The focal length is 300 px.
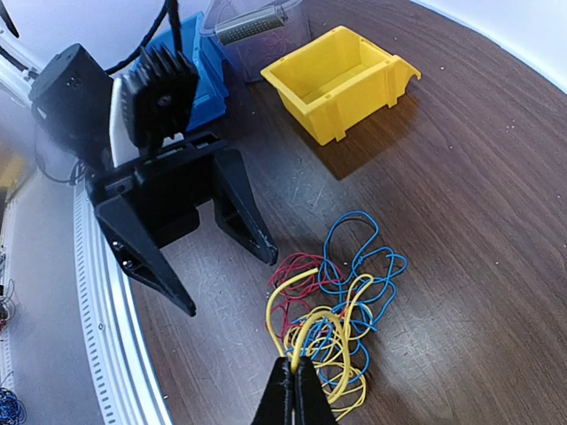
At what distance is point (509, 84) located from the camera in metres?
0.331

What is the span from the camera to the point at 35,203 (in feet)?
2.035

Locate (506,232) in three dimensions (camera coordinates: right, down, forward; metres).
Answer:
(0.232, 0.023, 0.261)

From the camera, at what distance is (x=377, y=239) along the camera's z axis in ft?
1.010

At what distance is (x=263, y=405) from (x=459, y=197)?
30.9 cm

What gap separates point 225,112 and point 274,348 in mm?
370

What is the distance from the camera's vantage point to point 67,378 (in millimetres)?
348

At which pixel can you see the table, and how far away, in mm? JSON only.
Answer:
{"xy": [478, 177], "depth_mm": 297}

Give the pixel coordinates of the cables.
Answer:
(341, 301)

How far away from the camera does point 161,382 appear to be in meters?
0.308

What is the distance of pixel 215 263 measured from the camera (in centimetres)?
35.8

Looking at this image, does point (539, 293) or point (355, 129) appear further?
point (355, 129)

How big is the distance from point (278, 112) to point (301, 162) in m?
0.106

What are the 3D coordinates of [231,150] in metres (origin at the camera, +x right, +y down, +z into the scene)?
(-0.038, -0.040, 0.198)

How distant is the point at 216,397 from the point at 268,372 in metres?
0.072

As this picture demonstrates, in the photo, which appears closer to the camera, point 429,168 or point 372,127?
point 429,168

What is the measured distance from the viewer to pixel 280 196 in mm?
371

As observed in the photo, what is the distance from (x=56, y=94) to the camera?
0.155 meters

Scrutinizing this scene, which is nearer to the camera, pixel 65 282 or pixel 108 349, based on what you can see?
pixel 108 349
